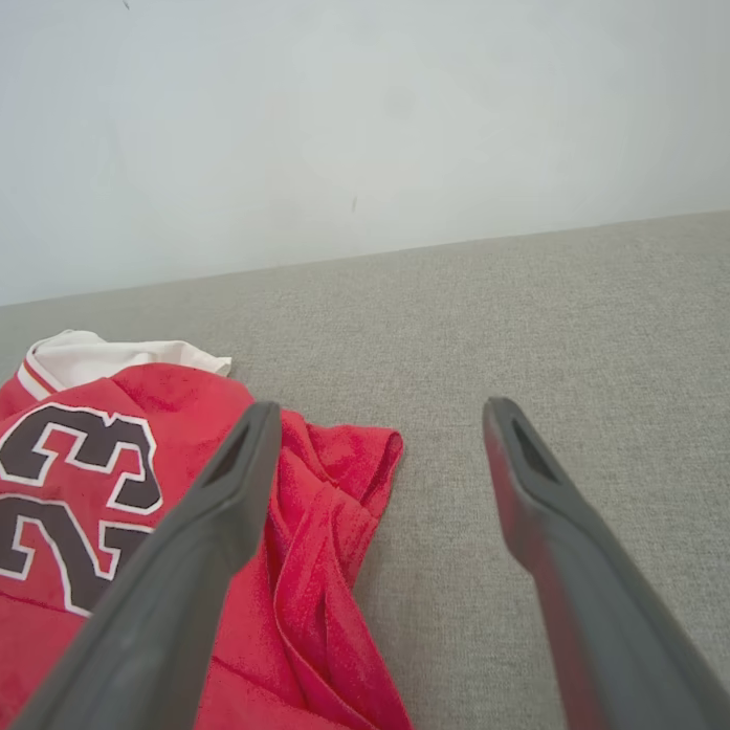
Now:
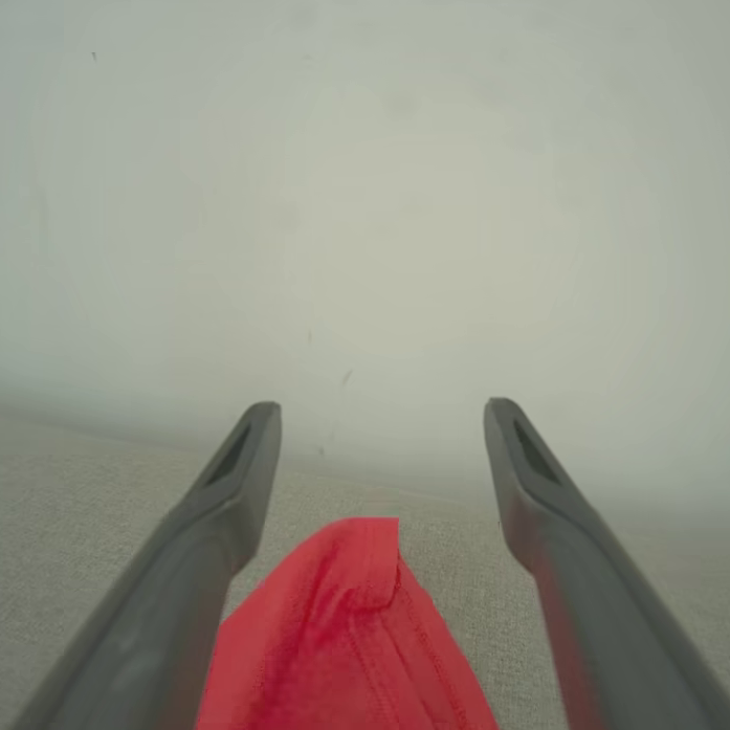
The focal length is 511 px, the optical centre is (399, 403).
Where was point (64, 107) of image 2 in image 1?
[94, 32]
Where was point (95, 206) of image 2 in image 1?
[129, 104]
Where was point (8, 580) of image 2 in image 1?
[149, 313]
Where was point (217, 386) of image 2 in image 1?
[243, 230]
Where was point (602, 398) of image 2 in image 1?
[516, 159]
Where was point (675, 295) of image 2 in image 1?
[544, 62]
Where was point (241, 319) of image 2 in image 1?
[249, 167]
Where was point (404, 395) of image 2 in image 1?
[378, 198]
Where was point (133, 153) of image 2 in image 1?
[149, 54]
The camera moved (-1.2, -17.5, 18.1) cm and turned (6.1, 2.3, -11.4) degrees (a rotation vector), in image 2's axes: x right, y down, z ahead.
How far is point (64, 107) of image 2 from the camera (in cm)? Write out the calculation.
Same point in image 1: (94, 32)
Lens distortion: too large to triangulate
Estimated depth ≈ 38.7 cm
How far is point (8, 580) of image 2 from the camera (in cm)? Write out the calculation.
Same point in image 1: (149, 313)
Lens distortion: too large to triangulate
Estimated depth ≈ 27.5 cm
